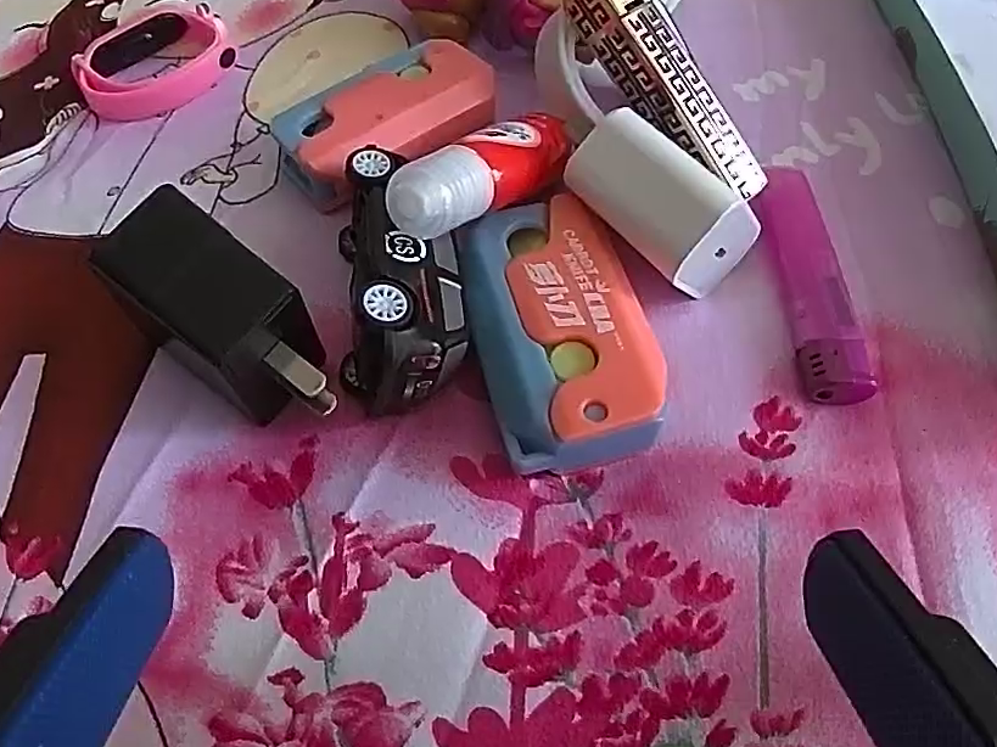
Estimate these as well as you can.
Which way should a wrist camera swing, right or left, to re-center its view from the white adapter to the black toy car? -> Left.
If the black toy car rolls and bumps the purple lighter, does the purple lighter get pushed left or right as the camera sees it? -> Right.
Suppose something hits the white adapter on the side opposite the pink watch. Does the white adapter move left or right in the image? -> Left.
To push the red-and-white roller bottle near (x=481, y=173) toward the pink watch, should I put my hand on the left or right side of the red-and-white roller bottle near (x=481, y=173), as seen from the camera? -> Right.
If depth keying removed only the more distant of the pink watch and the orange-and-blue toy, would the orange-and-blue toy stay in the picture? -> Yes.
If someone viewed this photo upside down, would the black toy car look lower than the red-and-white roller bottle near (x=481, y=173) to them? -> No.
